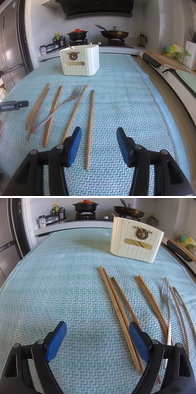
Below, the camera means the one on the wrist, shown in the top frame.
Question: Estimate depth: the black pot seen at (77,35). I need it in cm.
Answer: 83.3cm

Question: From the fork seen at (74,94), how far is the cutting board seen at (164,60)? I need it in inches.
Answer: 19.4in

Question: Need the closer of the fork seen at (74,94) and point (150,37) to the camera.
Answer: The fork seen at (74,94)

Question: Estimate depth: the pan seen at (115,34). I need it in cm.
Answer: 74.7cm

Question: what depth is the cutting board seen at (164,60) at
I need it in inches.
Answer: 15.0in

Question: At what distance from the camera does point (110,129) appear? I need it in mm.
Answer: 189mm

